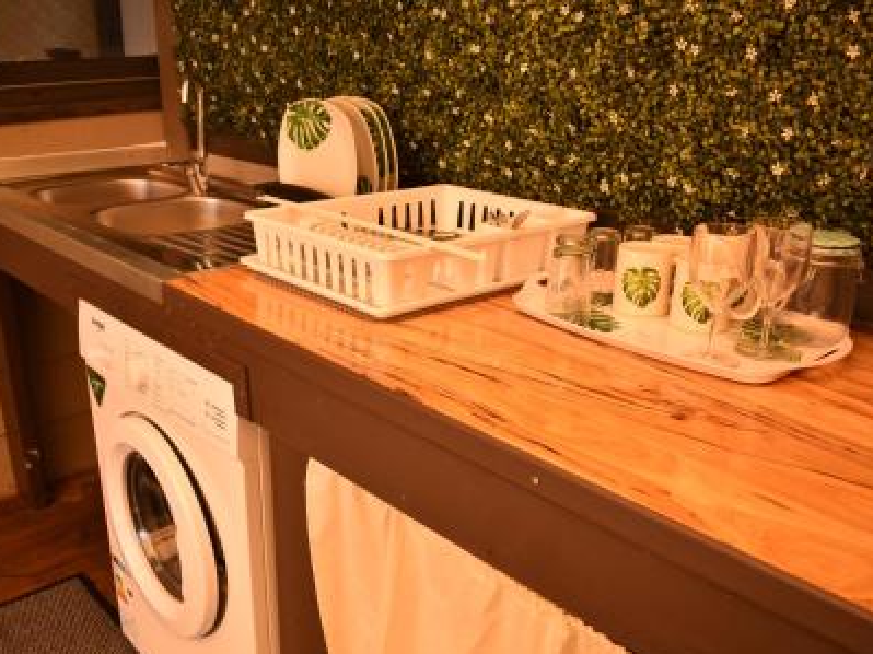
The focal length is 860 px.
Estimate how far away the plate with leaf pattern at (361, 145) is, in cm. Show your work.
Endpoints: (350, 97), (357, 194)
Physical size ≈ 18.9 cm
Apparent size = √((357 - 350)² + (194 - 97)²) = 97 px
Depth = focal length × physical size / apparent size = 860 × 18.9 / 97 = 167.6 cm
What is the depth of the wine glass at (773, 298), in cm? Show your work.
Endpoints: (785, 227), (768, 357)
Physical size ≈ 16.4 cm
Apparent size = √((785 - 768)² + (357 - 227)²) = 131 px
Depth = focal length × physical size / apparent size = 860 × 16.4 / 131 = 107.7 cm
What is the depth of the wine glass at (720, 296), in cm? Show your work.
Endpoints: (730, 225), (717, 357)
Physical size ≈ 16.7 cm
Apparent size = √((730 - 717)² + (357 - 225)²) = 133 px
Depth = focal length × physical size / apparent size = 860 × 16.7 / 133 = 108.0 cm
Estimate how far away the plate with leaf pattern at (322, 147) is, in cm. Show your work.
Endpoints: (327, 100), (327, 196)
Physical size ≈ 19.1 cm
Apparent size = 196 - 100 = 96 px
Depth = focal length × physical size / apparent size = 860 × 19.1 / 96 = 171.1 cm
